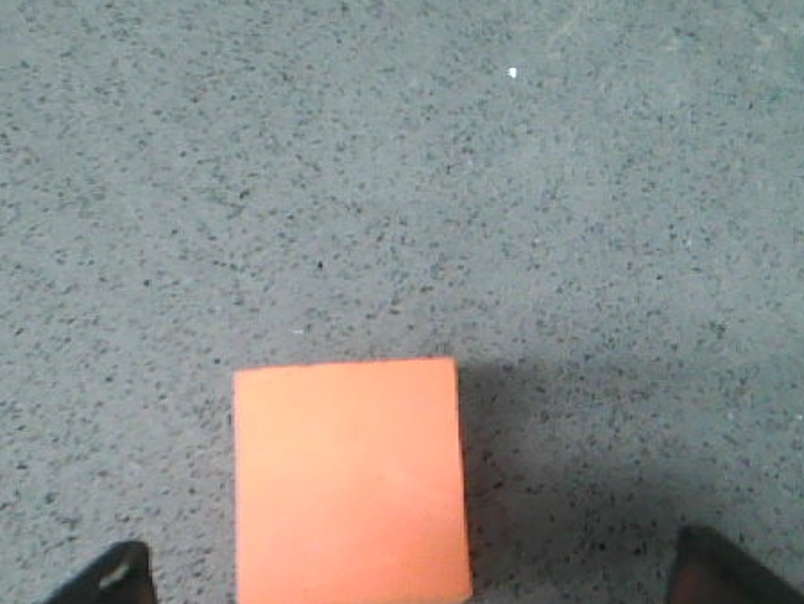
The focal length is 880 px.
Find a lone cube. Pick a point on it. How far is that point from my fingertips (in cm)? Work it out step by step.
Where the fingertips would meet: at (432, 601), depth ≈ 11.7 cm
Lone cube: at (353, 488), depth ≈ 22.5 cm
Ahead = object depth - fingertip depth = 22.5 - 11.7 = 10.8 cm
Right of the fingertips ≈ -1.7 cm
Down from the fingertips ≈ 0.1 cm
Distance = √(ahead² + right² + down²) = √(10.8² + (-1.7)² + 0.1²) = 10.9 cm
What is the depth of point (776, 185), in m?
0.331
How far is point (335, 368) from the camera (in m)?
0.235
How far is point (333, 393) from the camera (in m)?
0.233
